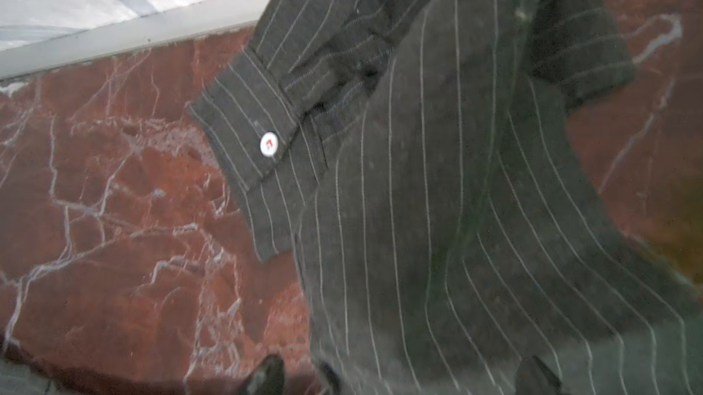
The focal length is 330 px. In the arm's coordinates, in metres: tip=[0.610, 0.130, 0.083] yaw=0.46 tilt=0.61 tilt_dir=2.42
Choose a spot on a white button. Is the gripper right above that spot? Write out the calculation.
White button: pixel (269, 141)
Spot straight below the gripper: (428, 308)
Gap right in the image ≈ -0.088 m
Gap up in the image ≈ 0.082 m
Image right, in the arm's axes = (cos(yaw), sin(yaw)) = (cos(0.46), sin(0.46)) = (0.896, 0.444)
Image up, in the arm's axes = (-sin(yaw), cos(yaw)) = (-0.444, 0.896)
Move = gap right * image right + gap up * image up = -0.088 * (0.896, 0.444) + 0.082 * (-0.444, 0.896) = (-0.115, 0.034) m
Goal = tip + move = (0.610, 0.130) + (-0.115, 0.034) = (0.495, 0.164) m
Length of the move = sqrt((-0.115)^2 + 0.034^2) = 0.120 m
Lined up (within 0.02 m)? 0.120 >= 0.02, so no
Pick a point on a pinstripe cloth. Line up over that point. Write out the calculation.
Pinstripe cloth: pixel (435, 36)
Spot straight below the gripper: (428, 308)
Gap right in the image ≈ 0.014 m
Gap up in the image ≈ 0.094 m
Image right, in the arm's axes = (cos(yaw), sin(yaw)) = (cos(0.46), sin(0.46)) = (0.896, 0.444)
Image up, in the arm's axes = (-sin(yaw), cos(yaw)) = (-0.444, 0.896)
Move = gap right * image right + gap up * image up = 0.014 * (0.896, 0.444) + 0.094 * (-0.444, 0.896) = (-0.029, 0.090) m
Goal = tip + move = (0.610, 0.130) + (-0.029, 0.090) = (0.581, 0.220) m
Length of the move = sqrt((-0.029)^2 + 0.090^2) = 0.095 m
Lined up already (within 0.02 m)? 0.095 >= 0.02, so no
